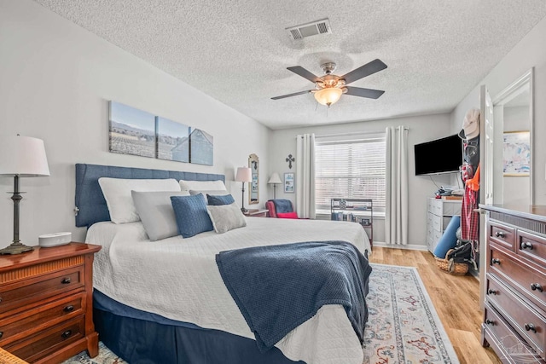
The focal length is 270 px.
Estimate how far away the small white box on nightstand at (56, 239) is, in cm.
183.3
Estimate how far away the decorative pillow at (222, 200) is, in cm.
285.5
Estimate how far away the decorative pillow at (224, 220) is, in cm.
255.9
